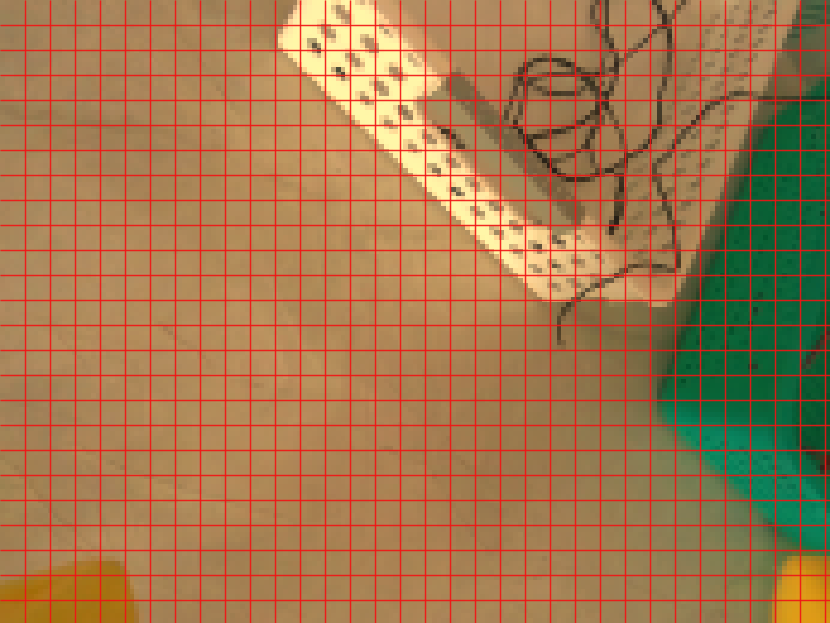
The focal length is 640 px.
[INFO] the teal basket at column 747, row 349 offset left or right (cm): right by 17
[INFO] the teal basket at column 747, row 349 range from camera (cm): 35
